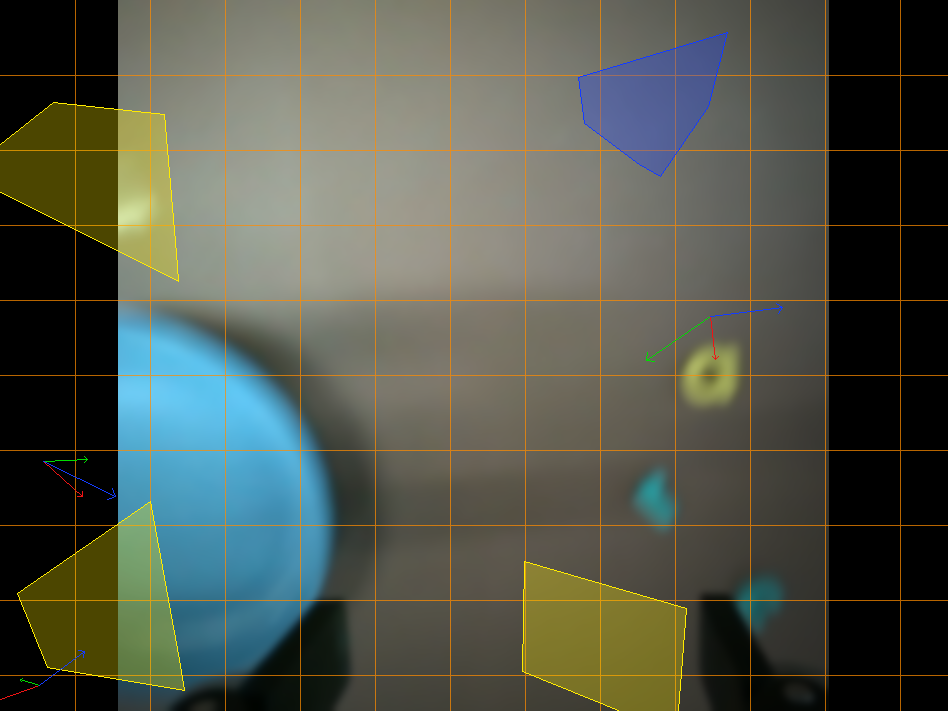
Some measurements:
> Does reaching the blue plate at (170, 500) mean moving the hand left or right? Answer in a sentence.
Relative to the end effector, the blue plate at (170, 500) falls on the left.
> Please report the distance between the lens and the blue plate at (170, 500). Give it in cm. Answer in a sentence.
The estimated depth of the blue plate at (170, 500) from the camera is 30.7 centimetres.
